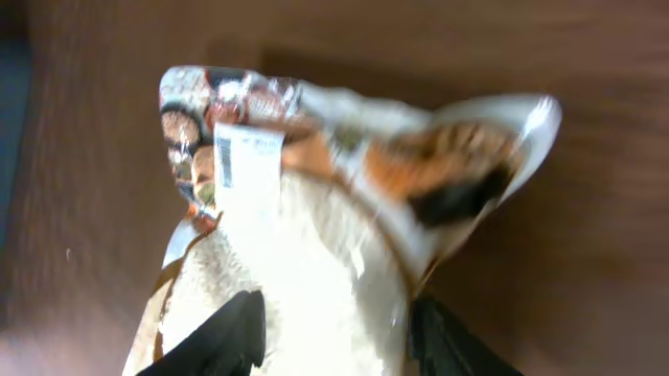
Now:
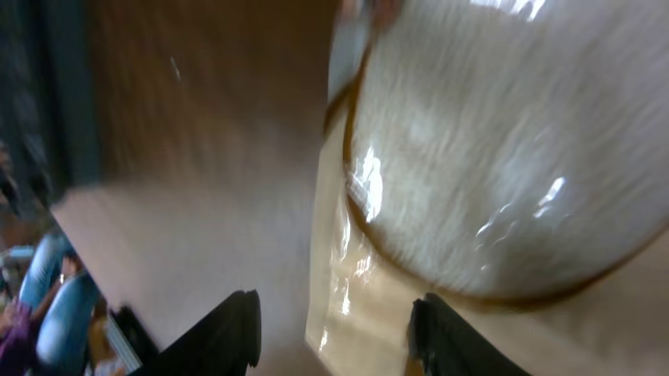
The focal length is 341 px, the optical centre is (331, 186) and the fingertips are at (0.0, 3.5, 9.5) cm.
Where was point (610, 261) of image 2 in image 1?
out of view
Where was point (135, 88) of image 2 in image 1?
[36, 256]
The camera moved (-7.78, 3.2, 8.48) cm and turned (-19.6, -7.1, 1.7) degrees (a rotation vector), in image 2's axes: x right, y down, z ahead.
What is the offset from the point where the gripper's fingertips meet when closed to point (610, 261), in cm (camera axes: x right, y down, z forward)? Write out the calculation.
Same point in image 1: out of view, so can't triangulate
Depth ≈ 9.0 cm
Right of the camera = (x − centre x) × depth / focal length = (610 − 331) × 9.0 / 341 = 7.4 cm
Down from the camera = (y − centre y) × depth / focal length = (261 − 186) × 9.0 / 341 = 2.0 cm
Offset = (right, down, depth) − fingertips = (7.4, 2.0, 9.0) − (0.0, 3.5, 9.5) = (7.4, -1.5, -0.5) cm
Between the fingers? no
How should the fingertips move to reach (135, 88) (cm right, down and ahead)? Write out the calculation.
Same point in image 1: (36, 256)
Lens distortion: small
Corrected for the turn = (36, 256) rotated by (19.6, 7.1, -1.7) degrees = (107, 144)
Parallax in y = 144 − 88 = 56 px
Pixels from centre = 144 − 186 = -42 px
Depth = (focal length × move down − pixels from centre × move ahead) / parallax = (341 × 3.2 − (-42) × 8.48) / 56 = (1091.2 − (-356.16)) / 56 = 1447.36 / 56 = 25.8 cm
Right of the camera ≈ -15.0 cm
Down from the camera ≈ -7.6 cm
Offset = (right, down, depth) − fingertips = (-15.0, -7.6, 25.8) − (0.0, 3.5, 9.5) = (-15.0, -11.1, 16.3) cm
Between the fingers? no
